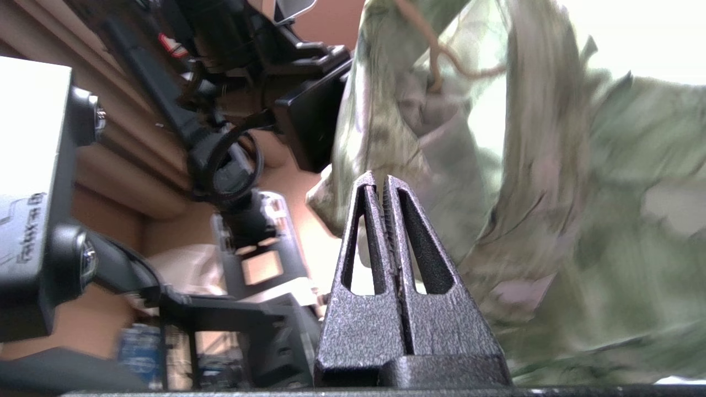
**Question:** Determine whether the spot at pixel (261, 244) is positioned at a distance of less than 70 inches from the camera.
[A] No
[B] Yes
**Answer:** B

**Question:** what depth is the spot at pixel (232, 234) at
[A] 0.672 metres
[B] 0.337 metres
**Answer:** A

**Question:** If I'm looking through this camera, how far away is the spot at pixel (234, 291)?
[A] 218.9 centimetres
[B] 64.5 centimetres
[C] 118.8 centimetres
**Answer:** B

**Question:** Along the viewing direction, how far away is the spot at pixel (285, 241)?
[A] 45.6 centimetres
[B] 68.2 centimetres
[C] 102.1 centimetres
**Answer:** B

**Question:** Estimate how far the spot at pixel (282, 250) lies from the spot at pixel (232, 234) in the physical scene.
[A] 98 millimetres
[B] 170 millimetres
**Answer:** A

